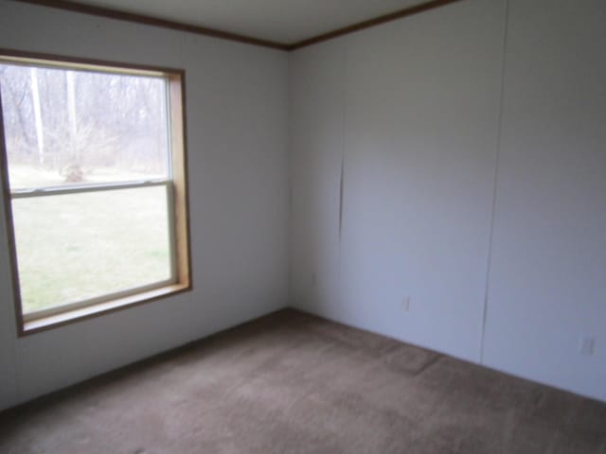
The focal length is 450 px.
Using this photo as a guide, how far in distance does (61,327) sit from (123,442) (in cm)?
93

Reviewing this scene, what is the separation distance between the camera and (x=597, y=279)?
2699 millimetres

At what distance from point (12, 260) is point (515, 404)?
3.15 m

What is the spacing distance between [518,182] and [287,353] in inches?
80.8

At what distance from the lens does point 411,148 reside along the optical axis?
3.41 meters

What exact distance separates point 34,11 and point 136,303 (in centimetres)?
196

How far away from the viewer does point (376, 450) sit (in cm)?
236

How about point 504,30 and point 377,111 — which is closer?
point 504,30

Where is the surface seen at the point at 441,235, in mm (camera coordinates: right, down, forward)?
(1020, 59, 3328)

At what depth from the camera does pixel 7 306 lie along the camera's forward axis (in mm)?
2699

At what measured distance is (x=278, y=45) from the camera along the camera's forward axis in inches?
157

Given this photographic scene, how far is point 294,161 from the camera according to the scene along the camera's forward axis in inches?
168

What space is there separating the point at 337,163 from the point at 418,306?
137cm

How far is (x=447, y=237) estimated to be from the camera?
330cm

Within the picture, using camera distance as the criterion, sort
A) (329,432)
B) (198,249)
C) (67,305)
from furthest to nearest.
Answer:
(198,249) > (67,305) > (329,432)

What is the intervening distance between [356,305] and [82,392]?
2.18m

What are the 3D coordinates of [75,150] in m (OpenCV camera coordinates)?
(-1.51, -0.50, 3.00)

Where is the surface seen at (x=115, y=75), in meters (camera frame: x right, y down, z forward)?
(-1.30, -1.05, 3.13)

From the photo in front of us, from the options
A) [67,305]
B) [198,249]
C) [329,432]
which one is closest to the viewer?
[329,432]

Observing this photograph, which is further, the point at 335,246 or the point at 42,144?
the point at 335,246

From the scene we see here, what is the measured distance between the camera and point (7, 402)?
8.97ft

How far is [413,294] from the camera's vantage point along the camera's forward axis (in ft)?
11.6

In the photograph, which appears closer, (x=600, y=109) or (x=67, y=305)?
(x=600, y=109)
